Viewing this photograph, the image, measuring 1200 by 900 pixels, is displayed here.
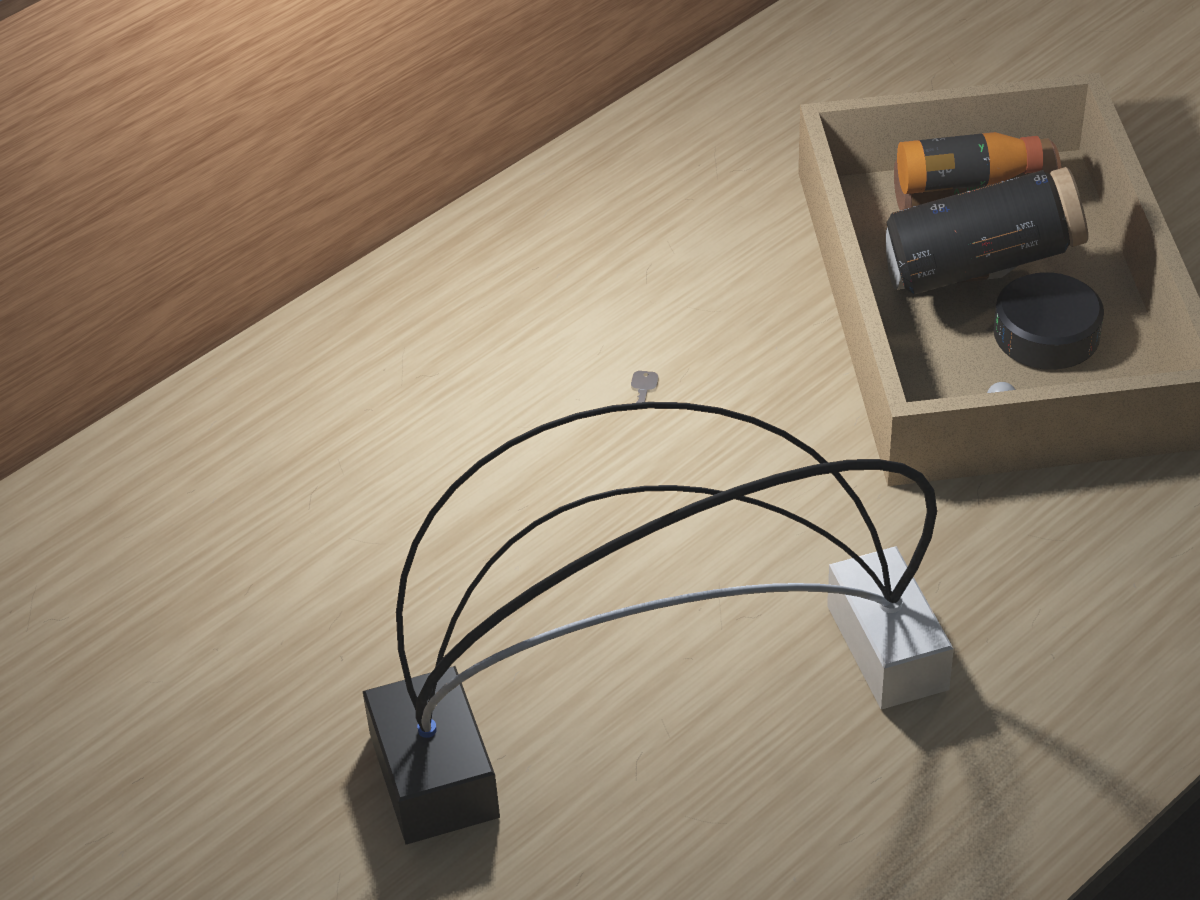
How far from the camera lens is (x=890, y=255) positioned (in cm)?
198.1

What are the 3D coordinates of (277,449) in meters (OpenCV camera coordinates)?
(-0.253, 0.000, 1.887)

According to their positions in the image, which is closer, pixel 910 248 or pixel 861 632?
pixel 861 632

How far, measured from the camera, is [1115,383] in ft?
5.894

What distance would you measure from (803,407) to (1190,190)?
16.84 inches

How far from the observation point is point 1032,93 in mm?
2050

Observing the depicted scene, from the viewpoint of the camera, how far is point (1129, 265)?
199.0cm

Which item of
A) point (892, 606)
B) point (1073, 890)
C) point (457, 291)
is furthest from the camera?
point (457, 291)

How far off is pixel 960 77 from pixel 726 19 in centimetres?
22.7

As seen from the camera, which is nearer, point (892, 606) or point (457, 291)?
point (892, 606)

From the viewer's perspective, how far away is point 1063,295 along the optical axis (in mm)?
1921

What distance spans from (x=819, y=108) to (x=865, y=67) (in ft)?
0.591

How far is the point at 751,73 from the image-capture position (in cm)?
220.0

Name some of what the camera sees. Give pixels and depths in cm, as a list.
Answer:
- can [1048, 320]: 190.1 cm
- bottle [965, 161]: 197.0 cm

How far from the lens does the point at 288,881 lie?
5.266 ft

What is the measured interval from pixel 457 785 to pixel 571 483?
1.089ft

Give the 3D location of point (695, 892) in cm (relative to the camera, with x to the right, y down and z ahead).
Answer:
(6.3, 29.2, 158.7)

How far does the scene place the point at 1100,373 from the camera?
6.257ft
